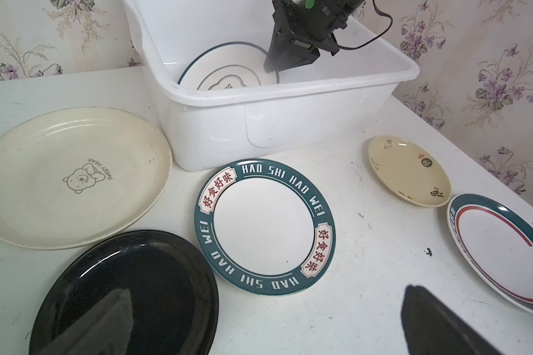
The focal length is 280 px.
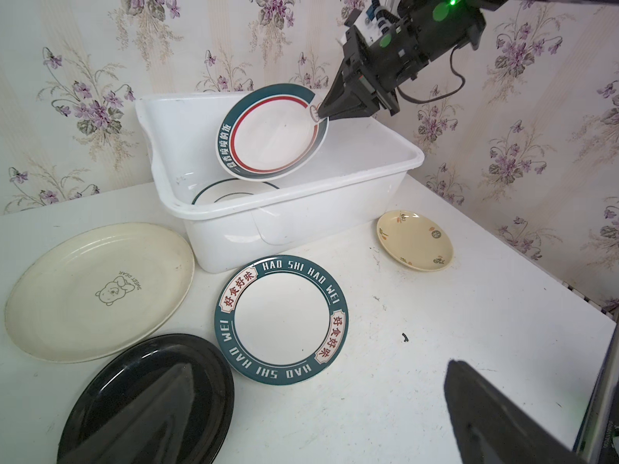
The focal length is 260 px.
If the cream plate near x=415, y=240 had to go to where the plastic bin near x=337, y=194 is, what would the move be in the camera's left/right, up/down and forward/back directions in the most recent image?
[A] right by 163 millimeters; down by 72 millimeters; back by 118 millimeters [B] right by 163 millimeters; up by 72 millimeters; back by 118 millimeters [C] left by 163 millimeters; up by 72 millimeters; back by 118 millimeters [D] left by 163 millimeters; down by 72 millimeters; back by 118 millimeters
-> C
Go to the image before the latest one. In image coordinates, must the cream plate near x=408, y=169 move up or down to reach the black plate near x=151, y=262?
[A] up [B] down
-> B
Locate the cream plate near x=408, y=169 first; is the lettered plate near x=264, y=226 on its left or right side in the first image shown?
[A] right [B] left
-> B
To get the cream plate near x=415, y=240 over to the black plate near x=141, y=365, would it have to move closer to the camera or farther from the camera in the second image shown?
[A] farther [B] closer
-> B
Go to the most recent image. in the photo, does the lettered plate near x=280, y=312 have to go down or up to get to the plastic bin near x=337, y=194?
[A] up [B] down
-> A
